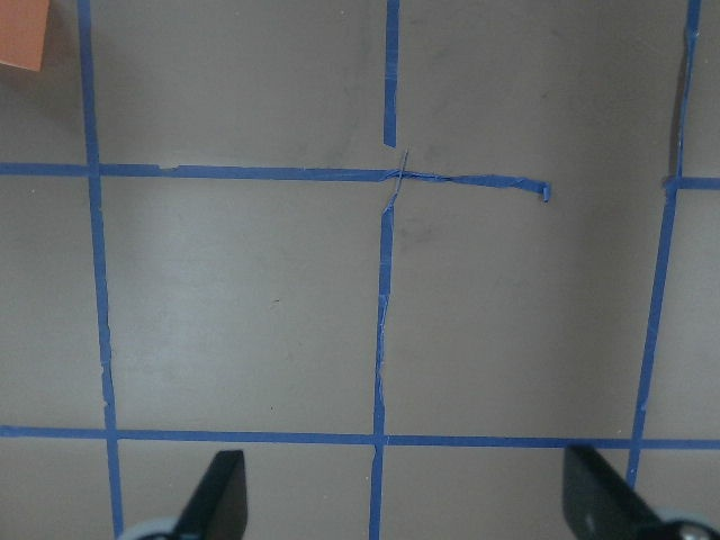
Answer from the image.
**Please compare the spot at column 50, row 435 and the spot at column 235, row 60 and say which is nearer to the camera.**
the spot at column 235, row 60

**Say the depth of the spot at column 687, row 123. [cm]**
about 42.5 cm

**i need the depth for the spot at column 271, row 137
[cm]**
about 42.6 cm

